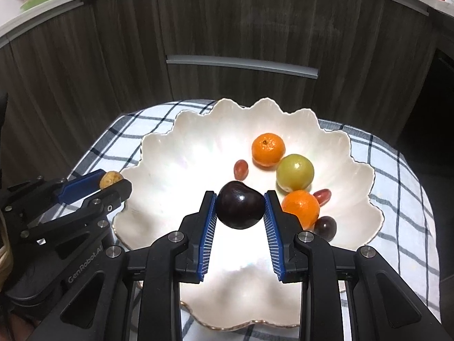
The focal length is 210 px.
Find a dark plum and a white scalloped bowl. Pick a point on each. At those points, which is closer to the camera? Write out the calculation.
Dark plum: at (239, 209), depth: about 10.4 cm
White scalloped bowl: at (357, 178), depth: about 22.1 cm
Depths: 10.4 < 22.1
Closer to the camera: dark plum
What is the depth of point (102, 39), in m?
0.759
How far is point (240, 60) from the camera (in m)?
0.721
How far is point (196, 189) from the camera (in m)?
0.269
